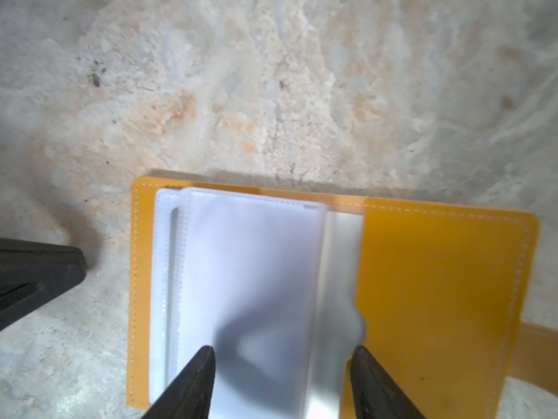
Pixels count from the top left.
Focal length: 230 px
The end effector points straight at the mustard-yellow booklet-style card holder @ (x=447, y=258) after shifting 6.7 centimeters right and 3.6 centimeters up.
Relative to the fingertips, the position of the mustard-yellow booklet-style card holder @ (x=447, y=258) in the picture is higher.
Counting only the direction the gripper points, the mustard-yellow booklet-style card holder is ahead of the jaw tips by 1.4 centimeters.
